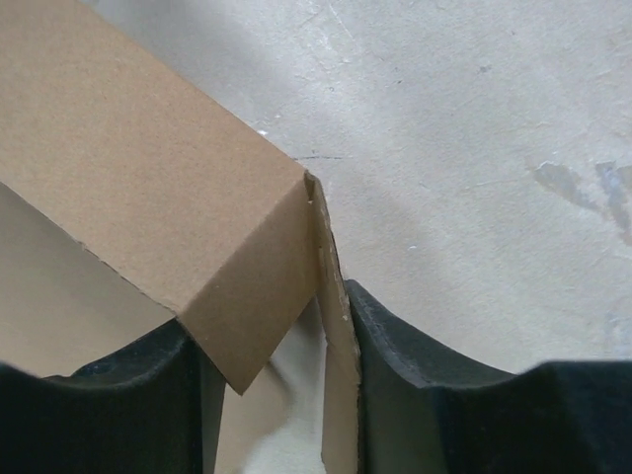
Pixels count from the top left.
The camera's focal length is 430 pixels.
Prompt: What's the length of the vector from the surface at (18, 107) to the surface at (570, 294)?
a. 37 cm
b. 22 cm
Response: b

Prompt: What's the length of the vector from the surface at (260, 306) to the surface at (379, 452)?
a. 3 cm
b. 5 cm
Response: b

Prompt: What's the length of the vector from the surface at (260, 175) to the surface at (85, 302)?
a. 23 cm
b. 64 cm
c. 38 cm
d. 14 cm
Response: d

